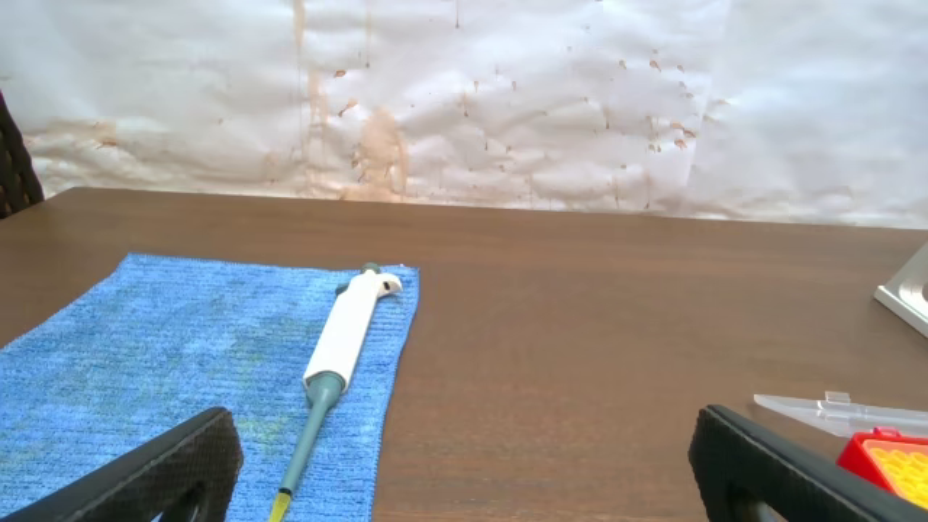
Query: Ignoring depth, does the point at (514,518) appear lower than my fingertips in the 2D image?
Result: yes
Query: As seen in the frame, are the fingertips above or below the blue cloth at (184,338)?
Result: below
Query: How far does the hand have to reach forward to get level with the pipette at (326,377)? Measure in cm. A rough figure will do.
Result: 17 cm
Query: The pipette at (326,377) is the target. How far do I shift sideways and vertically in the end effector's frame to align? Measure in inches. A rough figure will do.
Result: 4 in to the left, 5 in down
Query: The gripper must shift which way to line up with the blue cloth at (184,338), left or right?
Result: left
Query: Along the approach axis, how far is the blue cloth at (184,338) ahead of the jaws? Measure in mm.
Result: 214 mm
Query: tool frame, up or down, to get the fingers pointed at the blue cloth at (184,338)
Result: down
